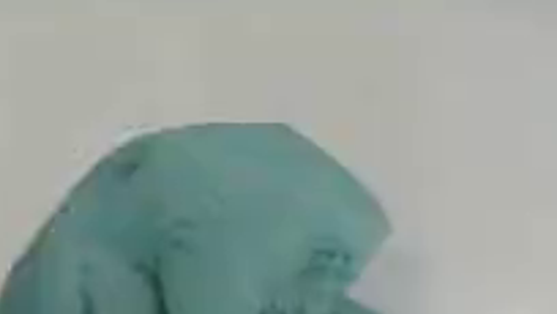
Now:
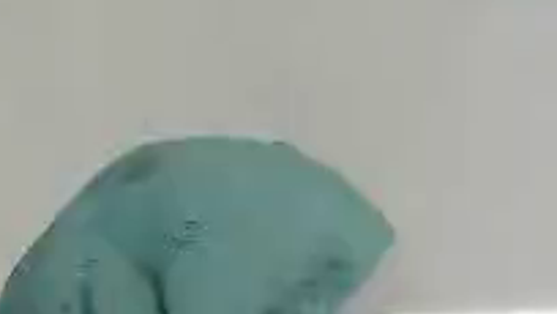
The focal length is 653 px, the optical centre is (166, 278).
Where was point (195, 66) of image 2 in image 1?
[349, 167]
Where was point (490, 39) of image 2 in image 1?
out of view
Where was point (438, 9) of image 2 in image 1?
out of view
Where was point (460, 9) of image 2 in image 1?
out of view
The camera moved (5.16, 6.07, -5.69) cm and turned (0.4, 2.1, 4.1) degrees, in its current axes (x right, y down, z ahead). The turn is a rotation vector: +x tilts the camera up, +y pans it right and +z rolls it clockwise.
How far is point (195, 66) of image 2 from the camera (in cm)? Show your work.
Same point in image 1: (349, 167)
Lens distortion: small
Without the rotation = (349, 167) rotated by (-0.4, -2.1, -4.1) degrees = (315, 161)
Disparity in x = 315 - 195 = 120 px
Pixels from centre = 315 - 166 = 149 px
Depth = (focal length * move right - pixels from centre * move ahead) / disparity = (653 * 5.16 - 149 * (-5.69)) / 120 = (3369.48 - (-847.81)) / 120 = 4217.29 / 120 = 35.1 cm
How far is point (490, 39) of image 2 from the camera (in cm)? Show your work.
Same point in image 1: out of view, so can't triangulate
Depth by eye ~ 36.1 cm
